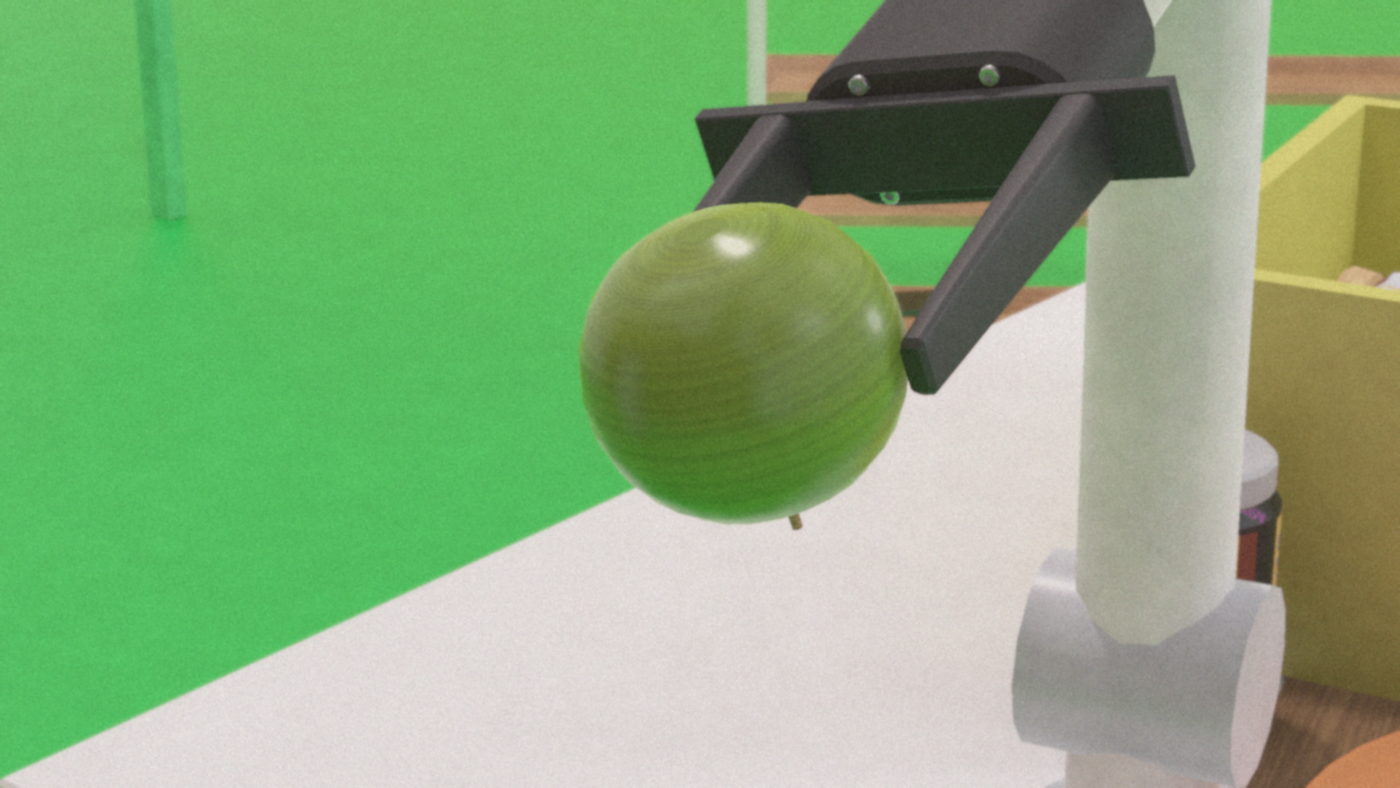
Which is the closer of the two, point x=380, y=6 or point x=1375, y=477? Answer: point x=1375, y=477
i need the depth for point x=1338, y=348
In mm, please. A rough figure will do. Answer: 1066 millimeters
Say the depth of point x=1118, y=22. In mm, please. A rough figure will do. Answer: 645 millimeters
Tell which is farther away: point x=289, y=37 or point x=840, y=785. Answer: point x=289, y=37
Camera distance of point x=1003, y=328? In mm, please. A rough figure will do. Answer: 1535 millimeters
Give an estimate of the distance between point x=1003, y=328 and point x=289, y=37. In mm, please. A rough figure will do. Answer: 3653 millimeters
